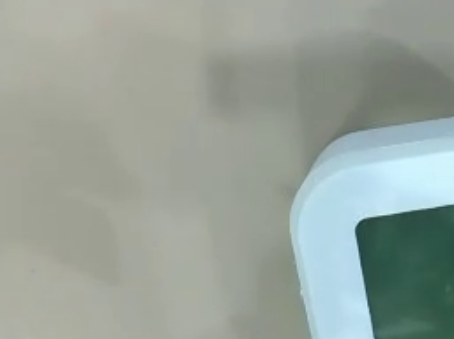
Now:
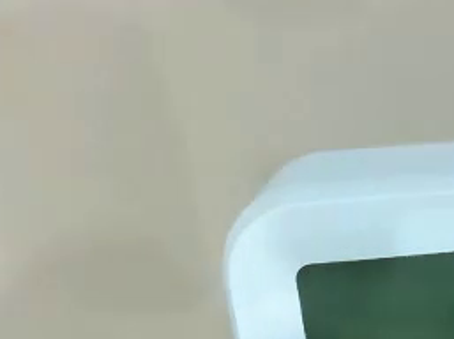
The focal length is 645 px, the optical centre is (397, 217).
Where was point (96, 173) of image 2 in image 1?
[11, 99]
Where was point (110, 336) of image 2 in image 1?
out of view
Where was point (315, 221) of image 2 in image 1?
moved
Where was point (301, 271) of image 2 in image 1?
moved
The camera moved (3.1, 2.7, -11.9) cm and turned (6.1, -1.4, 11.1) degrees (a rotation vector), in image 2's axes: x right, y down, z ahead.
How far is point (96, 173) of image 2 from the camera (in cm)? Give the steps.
Match in image 1: (11, 99)
Lens distortion: too large to triangulate
Estimated depth ≈ 29.8 cm
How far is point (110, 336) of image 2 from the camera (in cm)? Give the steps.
Match in image 1: out of view, so can't triangulate
Estimated depth ≈ 31.2 cm
